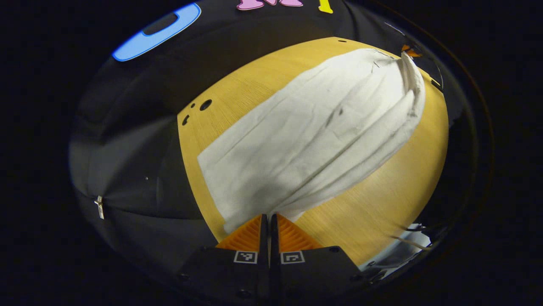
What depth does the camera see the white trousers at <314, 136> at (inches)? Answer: Somewhere near 8.8 inches.
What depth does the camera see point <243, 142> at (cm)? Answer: That's 27.2 centimetres.
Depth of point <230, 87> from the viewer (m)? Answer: 0.416 metres or so.
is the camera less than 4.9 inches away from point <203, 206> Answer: no
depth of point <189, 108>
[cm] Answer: Close to 46.6 centimetres.
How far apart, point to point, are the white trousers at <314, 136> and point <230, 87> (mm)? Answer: approx 374 millimetres
